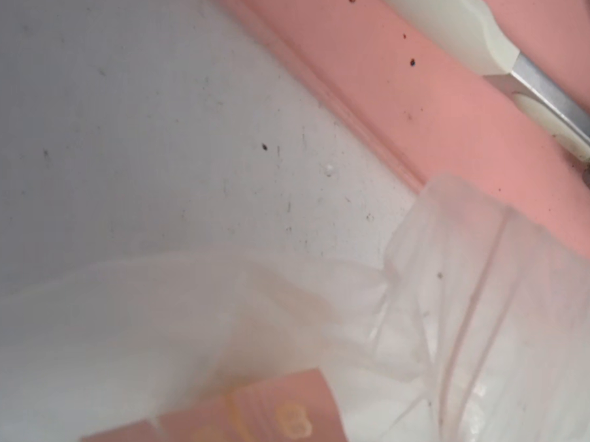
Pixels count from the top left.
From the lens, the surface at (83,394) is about 0.138 metres away.
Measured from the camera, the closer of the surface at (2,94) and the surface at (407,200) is the surface at (2,94).
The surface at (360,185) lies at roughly 0.148 metres from the camera.
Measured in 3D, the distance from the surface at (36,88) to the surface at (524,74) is 0.135 metres.
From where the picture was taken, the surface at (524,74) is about 0.140 metres away.
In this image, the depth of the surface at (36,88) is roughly 0.120 metres.
